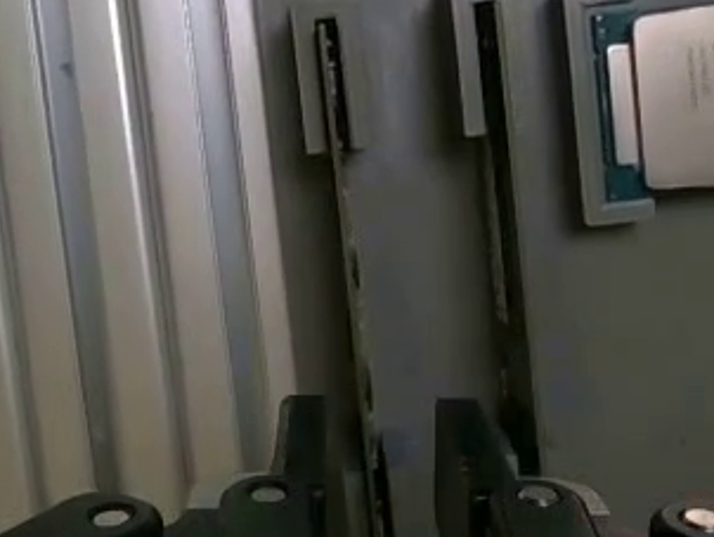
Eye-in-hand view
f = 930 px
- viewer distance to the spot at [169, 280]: 9.6 inches.
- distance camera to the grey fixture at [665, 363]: 9.7 inches.
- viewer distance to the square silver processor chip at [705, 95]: 8.7 inches.
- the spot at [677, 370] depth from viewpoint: 9.7 inches.
